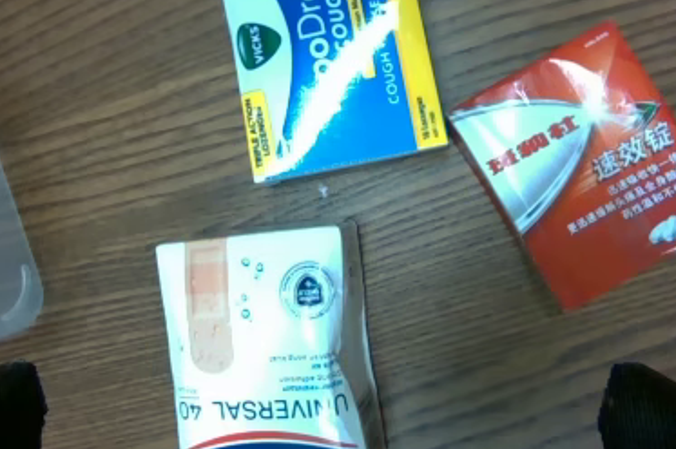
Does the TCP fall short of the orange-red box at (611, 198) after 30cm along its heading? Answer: No.
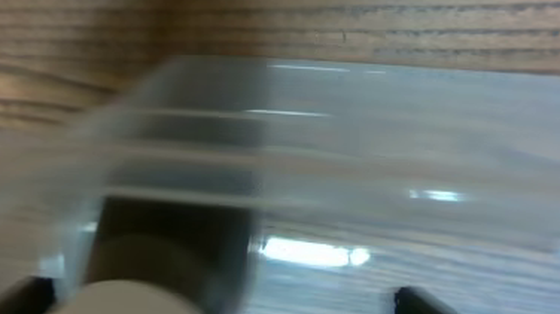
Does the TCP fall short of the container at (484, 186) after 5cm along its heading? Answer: Yes.
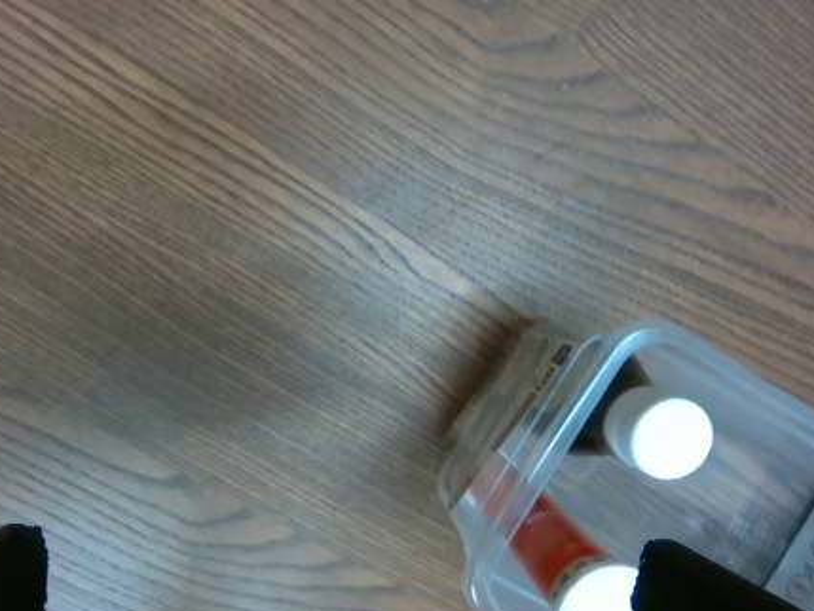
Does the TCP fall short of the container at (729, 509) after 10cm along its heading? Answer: Yes.
